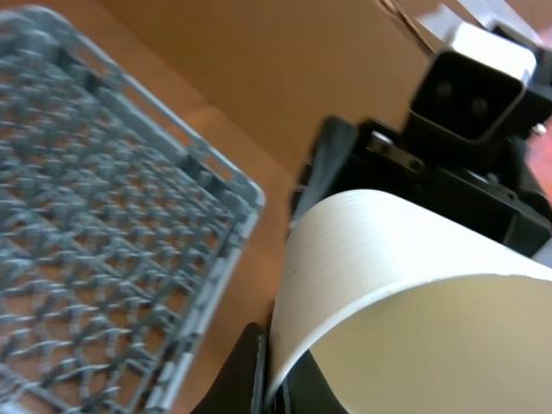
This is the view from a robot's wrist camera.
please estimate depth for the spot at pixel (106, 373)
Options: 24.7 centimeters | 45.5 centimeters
45.5 centimeters

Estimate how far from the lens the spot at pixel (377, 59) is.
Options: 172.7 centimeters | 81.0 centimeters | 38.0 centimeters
81.0 centimeters

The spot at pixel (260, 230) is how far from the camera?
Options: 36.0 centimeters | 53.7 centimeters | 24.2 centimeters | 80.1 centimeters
80.1 centimeters

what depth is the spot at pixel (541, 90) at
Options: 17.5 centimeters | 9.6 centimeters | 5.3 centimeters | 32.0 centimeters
17.5 centimeters

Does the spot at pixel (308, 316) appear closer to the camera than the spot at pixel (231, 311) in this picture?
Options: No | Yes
Yes

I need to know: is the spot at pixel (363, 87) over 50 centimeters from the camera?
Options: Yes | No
Yes

